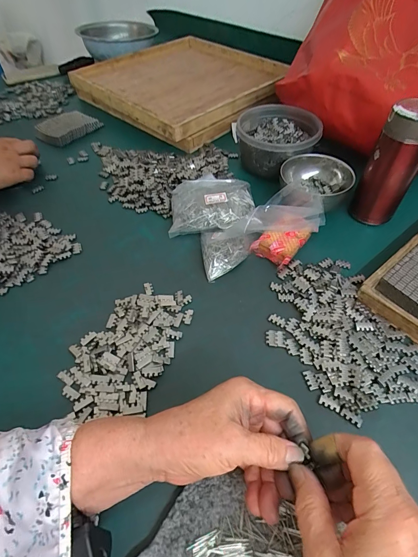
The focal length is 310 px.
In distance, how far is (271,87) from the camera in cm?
69.8

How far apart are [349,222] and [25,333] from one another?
0.482 meters

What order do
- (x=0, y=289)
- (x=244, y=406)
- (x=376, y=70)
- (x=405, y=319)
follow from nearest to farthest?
(x=244, y=406), (x=405, y=319), (x=0, y=289), (x=376, y=70)

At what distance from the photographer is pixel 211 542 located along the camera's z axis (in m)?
0.243

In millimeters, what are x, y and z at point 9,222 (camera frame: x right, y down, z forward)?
(-322, -90, 507)

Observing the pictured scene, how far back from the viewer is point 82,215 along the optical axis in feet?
1.797

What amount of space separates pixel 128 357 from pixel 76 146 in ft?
1.724

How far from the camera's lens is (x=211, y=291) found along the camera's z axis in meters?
0.414

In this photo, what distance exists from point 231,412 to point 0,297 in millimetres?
354

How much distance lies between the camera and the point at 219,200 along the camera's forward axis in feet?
1.555

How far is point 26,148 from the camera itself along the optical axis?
0.554 meters

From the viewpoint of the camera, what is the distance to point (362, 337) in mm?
356

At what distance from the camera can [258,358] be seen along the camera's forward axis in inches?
13.83

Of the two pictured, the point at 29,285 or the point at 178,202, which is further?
the point at 178,202

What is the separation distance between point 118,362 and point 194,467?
0.535ft

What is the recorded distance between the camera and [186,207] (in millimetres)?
485

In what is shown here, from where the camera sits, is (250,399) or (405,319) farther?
(405,319)

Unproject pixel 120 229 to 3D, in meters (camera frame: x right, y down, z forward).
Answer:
(-0.144, -0.079, 0.512)

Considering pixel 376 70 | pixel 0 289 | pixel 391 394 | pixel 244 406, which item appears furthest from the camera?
pixel 376 70

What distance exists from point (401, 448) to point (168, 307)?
279 millimetres

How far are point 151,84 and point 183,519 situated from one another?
2.772ft

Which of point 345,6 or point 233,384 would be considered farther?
point 345,6

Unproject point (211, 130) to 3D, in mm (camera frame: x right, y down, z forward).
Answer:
(5, -306, 649)
